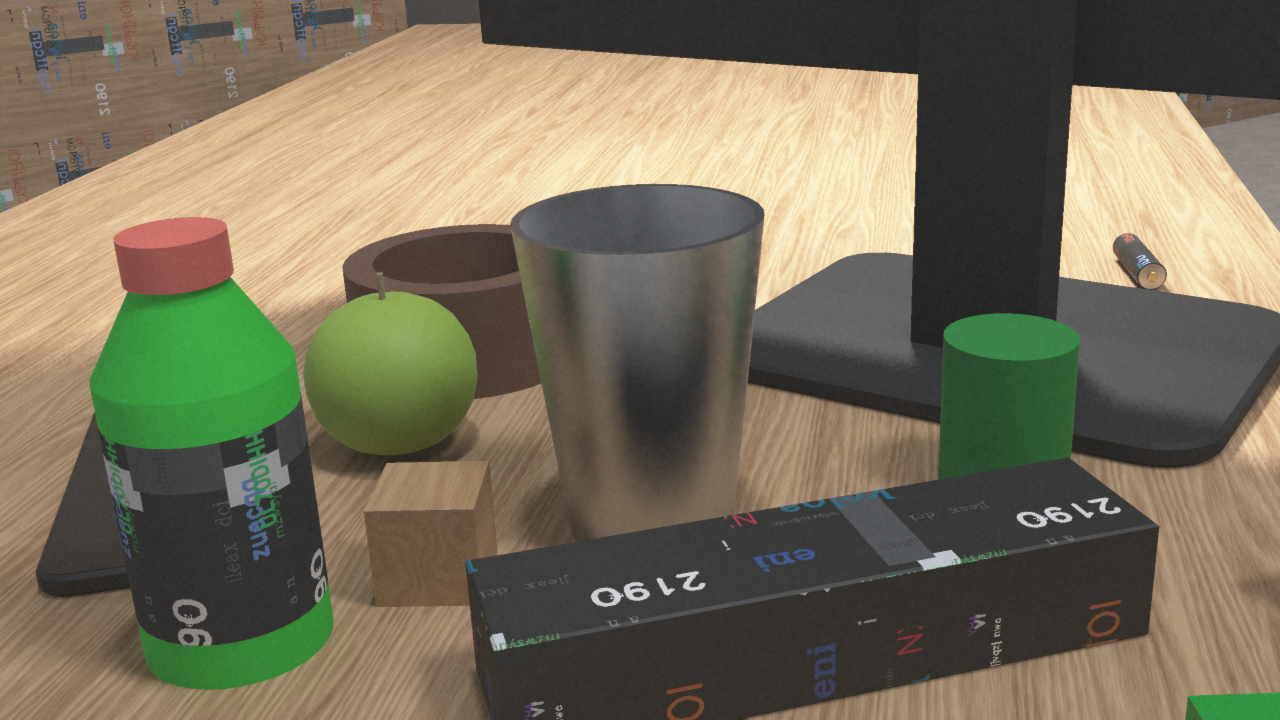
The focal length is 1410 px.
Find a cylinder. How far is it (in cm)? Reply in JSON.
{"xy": [1006, 393], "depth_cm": 47.3}
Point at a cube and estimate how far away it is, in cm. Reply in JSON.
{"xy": [428, 531], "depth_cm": 43.6}
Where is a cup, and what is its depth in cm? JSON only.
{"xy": [642, 347], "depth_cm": 42.8}
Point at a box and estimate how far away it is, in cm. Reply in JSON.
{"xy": [812, 599], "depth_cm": 37.6}
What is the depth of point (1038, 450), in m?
0.480
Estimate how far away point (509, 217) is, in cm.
86.3
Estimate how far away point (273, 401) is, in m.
0.391
